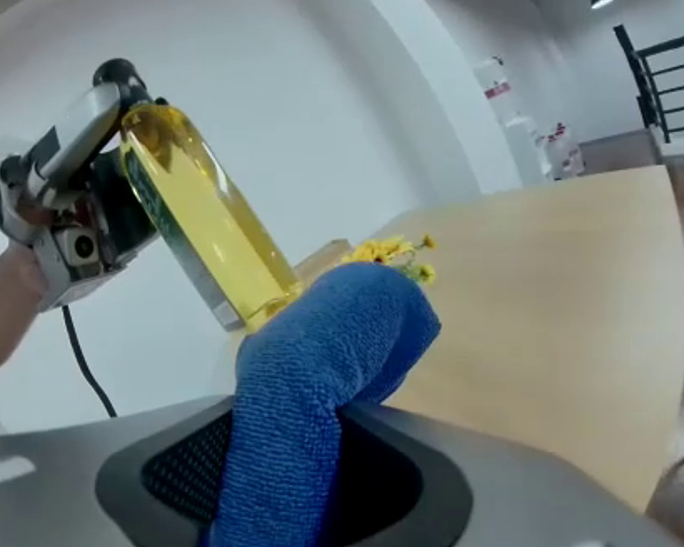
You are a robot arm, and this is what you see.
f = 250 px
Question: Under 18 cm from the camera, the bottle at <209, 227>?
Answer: yes

